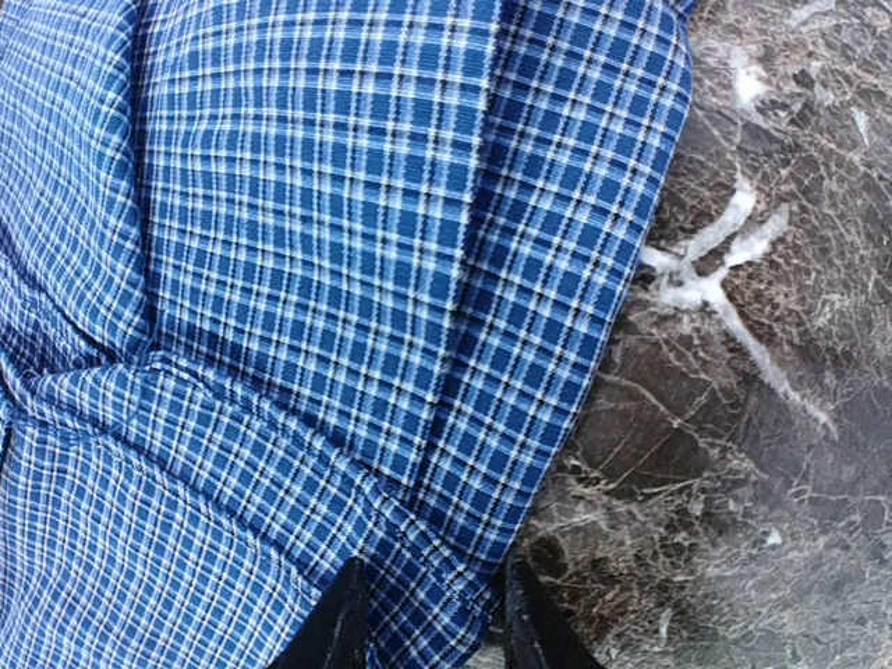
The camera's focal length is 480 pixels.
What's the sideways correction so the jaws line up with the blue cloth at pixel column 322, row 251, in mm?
22 mm left
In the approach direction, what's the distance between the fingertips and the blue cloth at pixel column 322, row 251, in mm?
27 mm
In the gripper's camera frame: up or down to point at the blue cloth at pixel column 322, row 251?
Up
